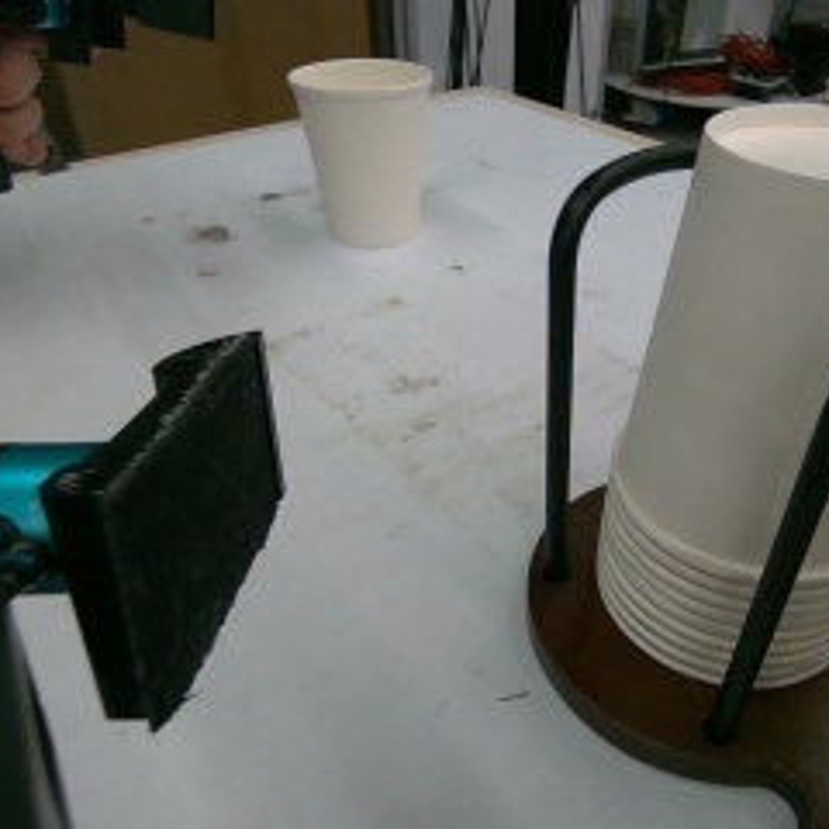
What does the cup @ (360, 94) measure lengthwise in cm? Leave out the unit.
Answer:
11
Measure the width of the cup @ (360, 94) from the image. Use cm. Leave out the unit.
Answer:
6
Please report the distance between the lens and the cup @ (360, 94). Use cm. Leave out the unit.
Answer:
39
